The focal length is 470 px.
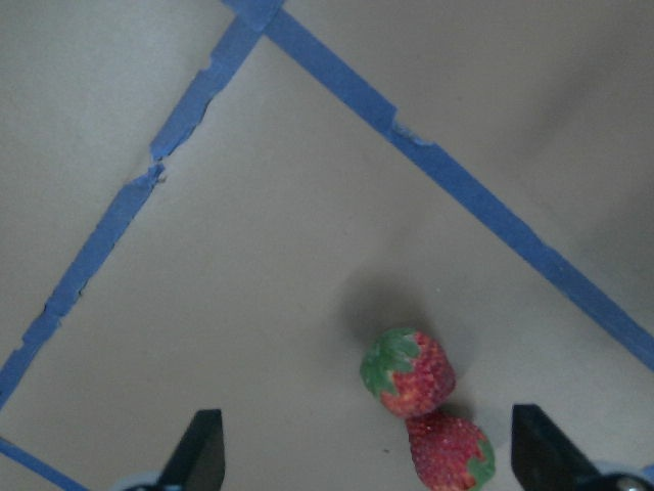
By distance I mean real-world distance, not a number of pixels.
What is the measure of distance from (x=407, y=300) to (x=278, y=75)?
94 millimetres

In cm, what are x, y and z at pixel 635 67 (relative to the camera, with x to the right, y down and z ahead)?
(9.5, -5.6, 14.6)

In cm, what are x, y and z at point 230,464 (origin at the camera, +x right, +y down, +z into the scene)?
(-4.6, 10.3, 22.4)

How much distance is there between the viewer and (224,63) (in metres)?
0.155

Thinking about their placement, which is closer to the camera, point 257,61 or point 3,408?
point 257,61

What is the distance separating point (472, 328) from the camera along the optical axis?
18.6cm

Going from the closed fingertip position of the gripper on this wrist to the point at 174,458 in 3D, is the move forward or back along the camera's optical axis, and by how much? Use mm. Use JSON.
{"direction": "back", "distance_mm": 44}

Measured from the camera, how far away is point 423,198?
168 mm

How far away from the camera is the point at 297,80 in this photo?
0.511 feet

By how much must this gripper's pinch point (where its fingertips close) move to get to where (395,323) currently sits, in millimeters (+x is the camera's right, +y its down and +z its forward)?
(15, -27, 28)

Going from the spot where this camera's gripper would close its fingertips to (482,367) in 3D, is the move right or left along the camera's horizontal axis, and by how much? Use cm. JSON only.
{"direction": "right", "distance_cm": 5.1}

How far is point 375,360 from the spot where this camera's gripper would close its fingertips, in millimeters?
21

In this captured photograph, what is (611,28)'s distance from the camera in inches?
5.62

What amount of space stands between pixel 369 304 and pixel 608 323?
3.59 inches

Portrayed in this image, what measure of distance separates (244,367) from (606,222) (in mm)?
150

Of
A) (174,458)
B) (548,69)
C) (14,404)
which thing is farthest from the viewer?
(14,404)

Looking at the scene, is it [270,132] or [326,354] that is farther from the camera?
[326,354]

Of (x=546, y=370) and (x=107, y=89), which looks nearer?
(x=107, y=89)

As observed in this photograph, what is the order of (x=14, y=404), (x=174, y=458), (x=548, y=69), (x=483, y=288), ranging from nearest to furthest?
1. (x=174, y=458)
2. (x=548, y=69)
3. (x=483, y=288)
4. (x=14, y=404)

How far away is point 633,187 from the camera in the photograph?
160mm

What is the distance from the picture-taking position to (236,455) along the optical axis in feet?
0.726

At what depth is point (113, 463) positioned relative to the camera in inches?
9.05

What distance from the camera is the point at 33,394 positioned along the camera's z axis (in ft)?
0.711

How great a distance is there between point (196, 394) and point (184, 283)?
0.055m

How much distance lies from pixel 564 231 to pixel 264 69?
0.118 meters

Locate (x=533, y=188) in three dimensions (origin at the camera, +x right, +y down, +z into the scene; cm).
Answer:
(7.1, -2.0, 16.3)

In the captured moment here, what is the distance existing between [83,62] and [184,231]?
2.58 inches
